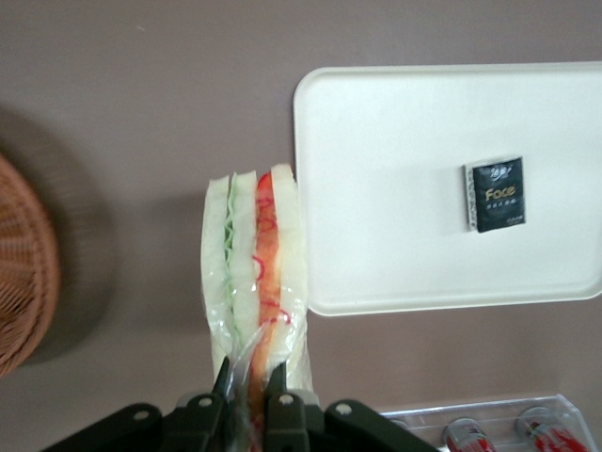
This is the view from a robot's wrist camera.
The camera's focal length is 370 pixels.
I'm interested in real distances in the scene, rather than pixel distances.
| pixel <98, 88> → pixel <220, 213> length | 0.265m |
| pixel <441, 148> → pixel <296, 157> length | 0.157m |
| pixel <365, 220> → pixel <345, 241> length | 0.032m |
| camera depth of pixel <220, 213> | 0.189m |
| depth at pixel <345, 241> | 0.411m |
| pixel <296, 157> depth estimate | 0.383m |
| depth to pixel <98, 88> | 0.356m |
